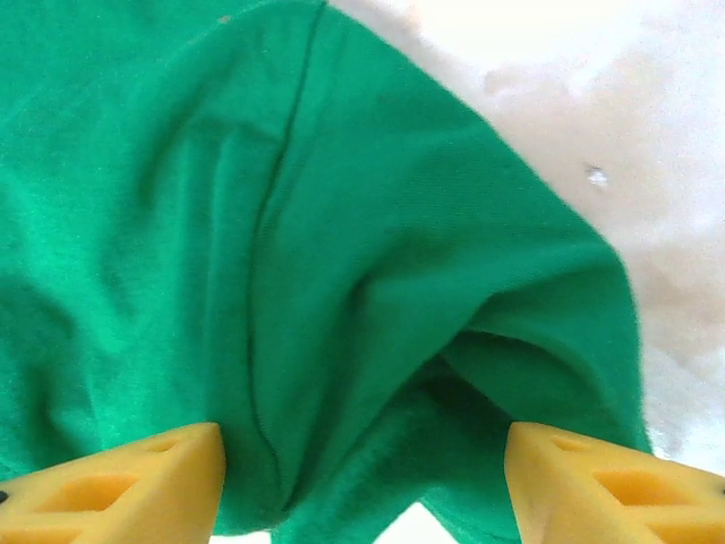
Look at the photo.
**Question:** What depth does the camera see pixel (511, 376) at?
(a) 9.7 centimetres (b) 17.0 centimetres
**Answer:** a

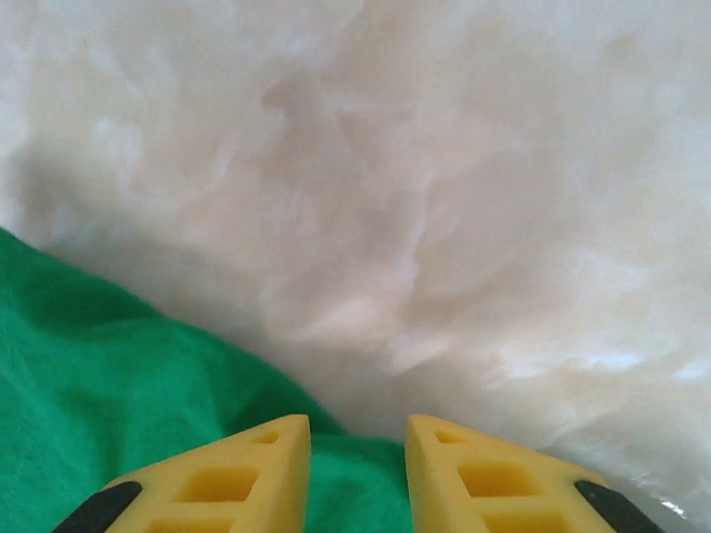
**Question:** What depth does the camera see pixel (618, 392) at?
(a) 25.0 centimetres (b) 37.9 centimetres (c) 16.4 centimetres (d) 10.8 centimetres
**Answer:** d

